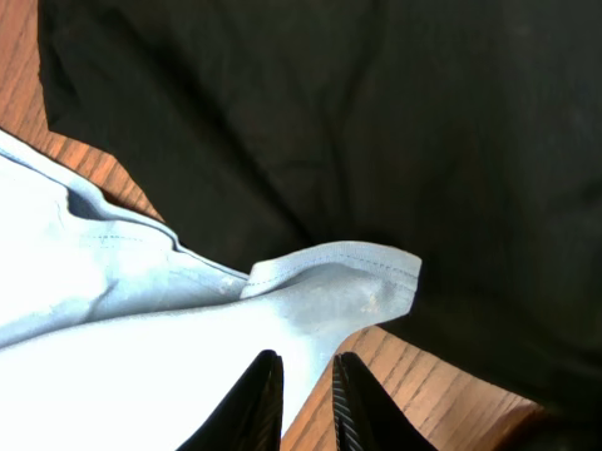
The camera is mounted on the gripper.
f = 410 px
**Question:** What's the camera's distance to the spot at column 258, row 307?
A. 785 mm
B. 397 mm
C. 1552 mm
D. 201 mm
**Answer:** D

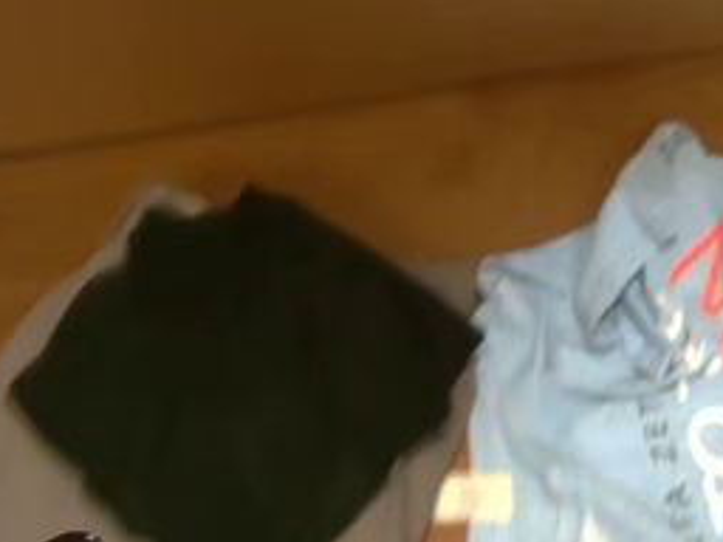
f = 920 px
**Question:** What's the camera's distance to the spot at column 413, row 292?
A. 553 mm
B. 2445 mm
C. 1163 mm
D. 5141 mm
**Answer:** A

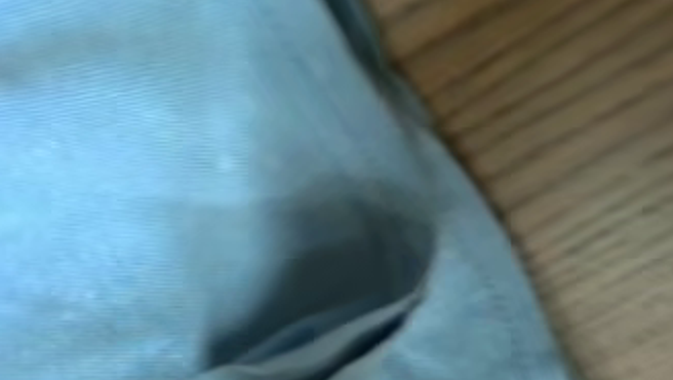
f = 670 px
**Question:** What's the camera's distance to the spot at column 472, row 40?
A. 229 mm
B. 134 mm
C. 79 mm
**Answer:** B

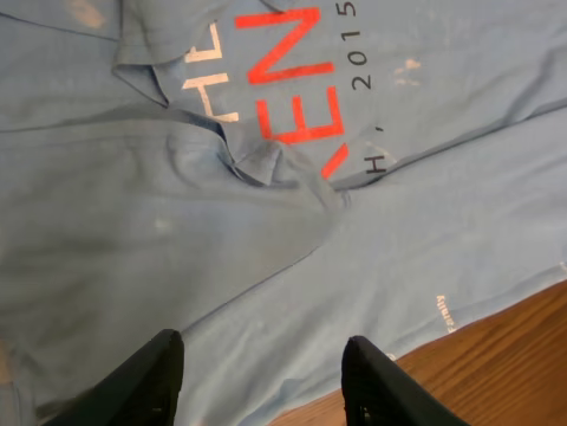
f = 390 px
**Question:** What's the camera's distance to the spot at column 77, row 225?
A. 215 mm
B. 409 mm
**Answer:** A

